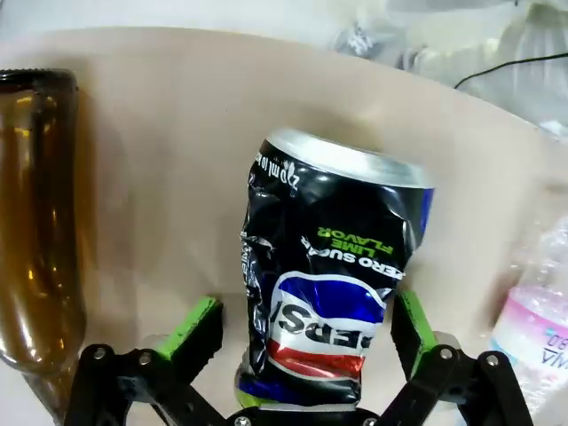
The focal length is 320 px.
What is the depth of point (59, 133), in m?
0.093
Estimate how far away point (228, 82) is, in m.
0.116
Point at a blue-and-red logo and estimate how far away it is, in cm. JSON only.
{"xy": [333, 279], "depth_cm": 9.2}
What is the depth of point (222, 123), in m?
0.120
